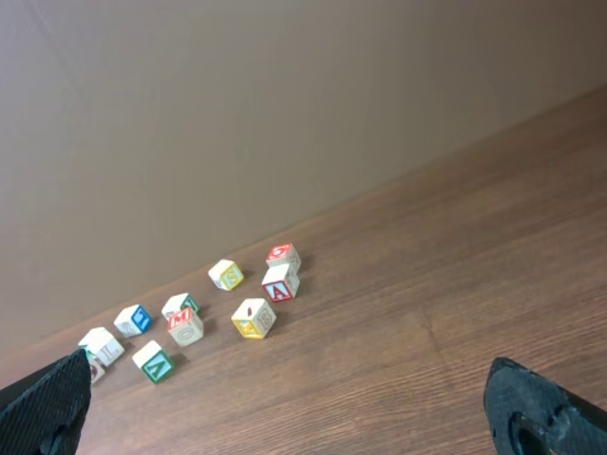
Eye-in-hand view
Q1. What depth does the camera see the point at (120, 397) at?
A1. The range from the camera to the point at (120, 397) is 447 millimeters.

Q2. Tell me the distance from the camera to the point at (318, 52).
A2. From where the picture was taken, the point at (318, 52) is about 538 millimeters away.

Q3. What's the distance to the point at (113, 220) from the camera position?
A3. From the lens, the point at (113, 220) is about 619 millimeters away.

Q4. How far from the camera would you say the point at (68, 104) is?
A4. From the viewpoint of this photo, the point at (68, 104) is 543 millimeters away.

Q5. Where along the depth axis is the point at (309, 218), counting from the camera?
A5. The camera sees the point at (309, 218) at a depth of 631 millimeters.

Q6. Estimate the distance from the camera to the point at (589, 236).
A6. The estimated depth of the point at (589, 236) from the camera is 350 millimeters.

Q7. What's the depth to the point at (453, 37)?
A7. In camera coordinates, the point at (453, 37) has a depth of 541 millimeters.

